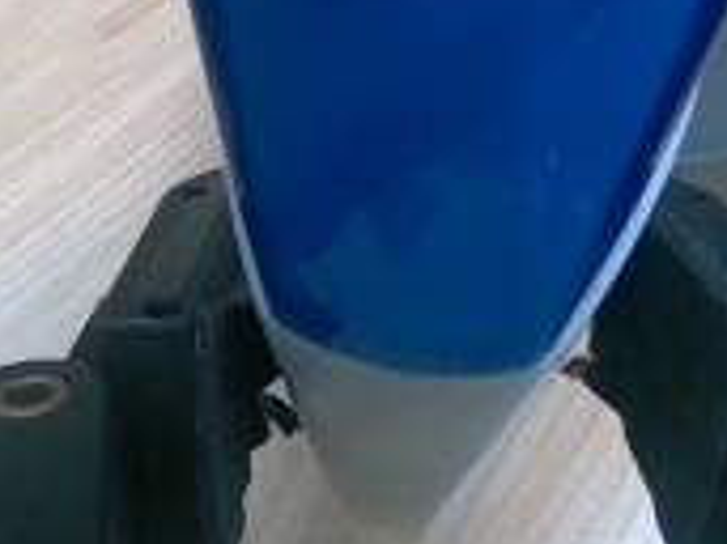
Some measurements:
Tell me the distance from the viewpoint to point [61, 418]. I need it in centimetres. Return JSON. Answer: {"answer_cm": 7.1}
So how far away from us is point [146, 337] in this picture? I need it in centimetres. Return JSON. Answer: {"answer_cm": 7.8}
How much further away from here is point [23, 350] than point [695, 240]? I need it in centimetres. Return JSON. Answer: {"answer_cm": 10.8}
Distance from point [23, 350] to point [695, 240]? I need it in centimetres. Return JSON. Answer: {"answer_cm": 15.4}
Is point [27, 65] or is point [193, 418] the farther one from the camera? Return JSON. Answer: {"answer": "point [27, 65]"}
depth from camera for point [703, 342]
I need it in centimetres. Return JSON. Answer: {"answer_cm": 8.5}
